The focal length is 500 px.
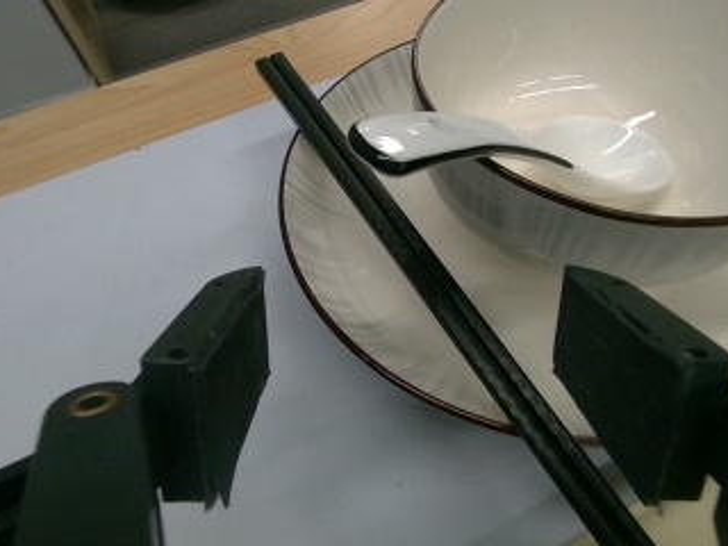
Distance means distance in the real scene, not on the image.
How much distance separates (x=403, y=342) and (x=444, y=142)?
2.91 inches

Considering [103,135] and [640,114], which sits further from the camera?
[103,135]

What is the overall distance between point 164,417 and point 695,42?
18.8 centimetres

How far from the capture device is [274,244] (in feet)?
0.655

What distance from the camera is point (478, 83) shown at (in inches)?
6.38

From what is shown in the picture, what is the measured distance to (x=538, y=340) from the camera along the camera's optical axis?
16.0 cm

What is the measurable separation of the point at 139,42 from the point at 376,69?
4.630ft

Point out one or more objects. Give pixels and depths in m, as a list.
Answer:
- white spoon [515,142]: 0.118 m
- white ribbed plate [369,283]: 0.174 m
- white bowl [676,103]: 0.165 m

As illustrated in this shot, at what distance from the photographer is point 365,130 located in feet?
0.326

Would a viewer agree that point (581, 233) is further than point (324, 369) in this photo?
No

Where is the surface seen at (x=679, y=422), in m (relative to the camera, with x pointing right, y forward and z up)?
(0.044, 0.068, -0.021)

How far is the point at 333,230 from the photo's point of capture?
0.593 ft

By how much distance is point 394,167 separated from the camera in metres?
0.096

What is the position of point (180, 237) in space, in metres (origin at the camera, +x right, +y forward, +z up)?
(-0.077, 0.206, 0.015)

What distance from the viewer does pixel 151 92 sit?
295 mm

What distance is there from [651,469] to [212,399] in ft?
0.218

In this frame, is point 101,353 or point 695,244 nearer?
point 695,244

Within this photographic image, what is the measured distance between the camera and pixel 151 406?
67 mm
